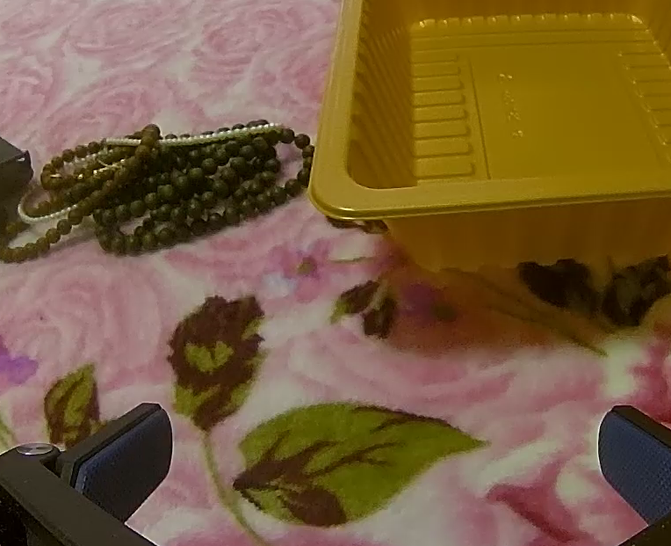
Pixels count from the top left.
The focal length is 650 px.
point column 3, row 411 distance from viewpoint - 25 centimeters
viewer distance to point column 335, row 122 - 24 centimeters
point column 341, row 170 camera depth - 22 centimeters
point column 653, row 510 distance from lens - 10 centimeters
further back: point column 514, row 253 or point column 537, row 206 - point column 514, row 253
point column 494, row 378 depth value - 23 centimeters
